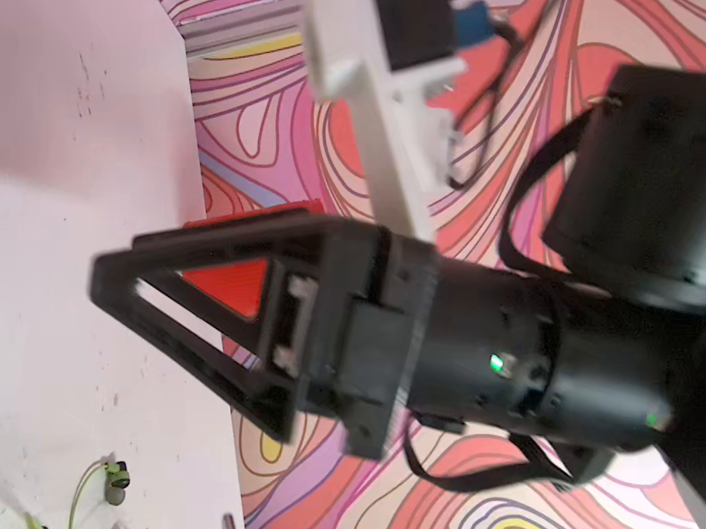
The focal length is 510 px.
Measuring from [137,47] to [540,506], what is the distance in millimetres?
680

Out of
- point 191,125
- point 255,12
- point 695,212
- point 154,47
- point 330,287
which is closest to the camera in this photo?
point 330,287

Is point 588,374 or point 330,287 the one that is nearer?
point 330,287

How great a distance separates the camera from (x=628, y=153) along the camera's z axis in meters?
0.19

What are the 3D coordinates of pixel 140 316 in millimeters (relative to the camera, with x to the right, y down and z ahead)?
(-72, 16, 159)

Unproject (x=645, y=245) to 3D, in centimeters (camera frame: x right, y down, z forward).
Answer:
(8.7, -0.4, 18.4)

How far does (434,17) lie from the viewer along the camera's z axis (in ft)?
0.58

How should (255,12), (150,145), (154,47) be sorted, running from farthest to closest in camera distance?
(255,12), (154,47), (150,145)

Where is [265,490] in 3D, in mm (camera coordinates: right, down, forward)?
(-124, 294, 676)

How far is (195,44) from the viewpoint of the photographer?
69.7cm

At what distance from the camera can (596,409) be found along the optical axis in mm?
198

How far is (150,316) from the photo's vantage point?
160 millimetres

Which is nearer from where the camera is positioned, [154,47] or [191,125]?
[154,47]

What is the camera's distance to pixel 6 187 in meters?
0.23

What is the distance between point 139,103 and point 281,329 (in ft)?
1.22

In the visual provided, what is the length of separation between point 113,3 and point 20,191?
24.7cm

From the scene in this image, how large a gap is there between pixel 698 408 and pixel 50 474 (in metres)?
0.28

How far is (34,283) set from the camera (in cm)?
24.4

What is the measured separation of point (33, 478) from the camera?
219mm

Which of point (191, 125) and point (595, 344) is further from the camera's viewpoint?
point (191, 125)

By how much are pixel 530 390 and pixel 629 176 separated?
72mm

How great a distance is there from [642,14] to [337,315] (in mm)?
739

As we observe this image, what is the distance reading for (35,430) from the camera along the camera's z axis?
227 millimetres
